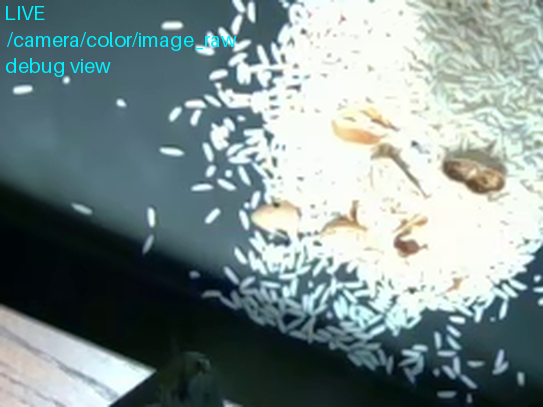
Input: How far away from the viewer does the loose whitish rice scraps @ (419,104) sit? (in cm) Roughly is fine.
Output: around 24 cm
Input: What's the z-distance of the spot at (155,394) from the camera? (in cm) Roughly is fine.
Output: around 8 cm
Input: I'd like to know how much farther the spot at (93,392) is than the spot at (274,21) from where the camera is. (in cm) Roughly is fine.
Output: around 4 cm
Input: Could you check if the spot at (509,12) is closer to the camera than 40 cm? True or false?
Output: true
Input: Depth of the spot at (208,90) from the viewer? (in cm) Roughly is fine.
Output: around 25 cm
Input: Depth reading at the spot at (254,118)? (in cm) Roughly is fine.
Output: around 25 cm
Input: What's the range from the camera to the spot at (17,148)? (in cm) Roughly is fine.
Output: around 26 cm
